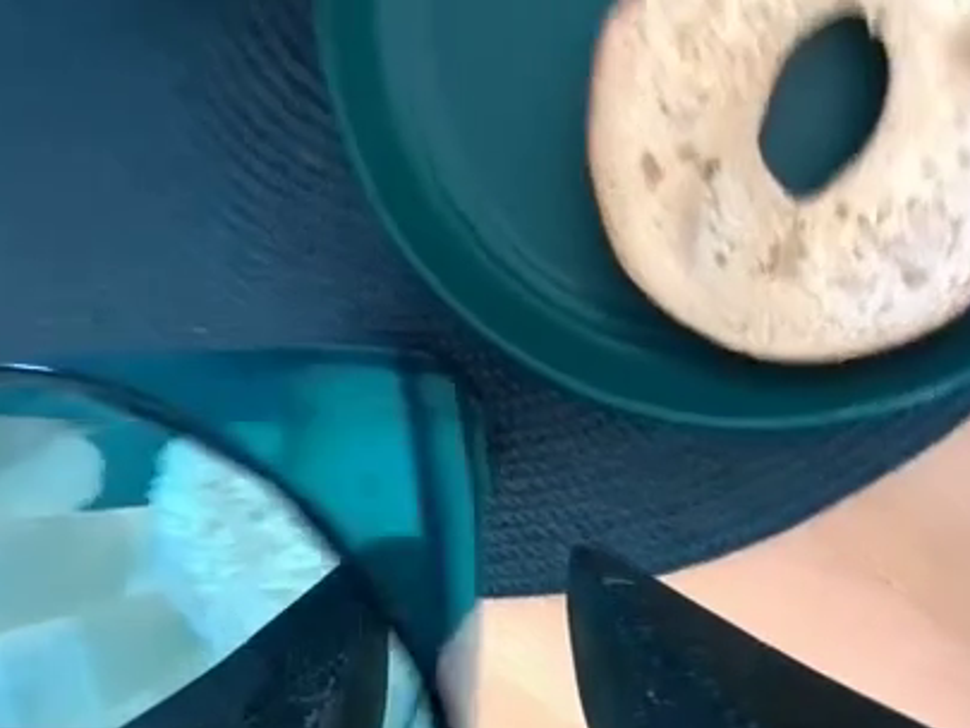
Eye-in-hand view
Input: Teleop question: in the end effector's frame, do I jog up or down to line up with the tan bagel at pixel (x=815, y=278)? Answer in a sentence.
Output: It's up.
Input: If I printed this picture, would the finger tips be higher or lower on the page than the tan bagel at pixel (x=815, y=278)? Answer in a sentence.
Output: The finger tips are lower in the picture.
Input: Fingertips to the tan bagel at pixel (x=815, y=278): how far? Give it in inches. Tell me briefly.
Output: roughly 4.8 in
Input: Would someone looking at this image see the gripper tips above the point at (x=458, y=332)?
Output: No.
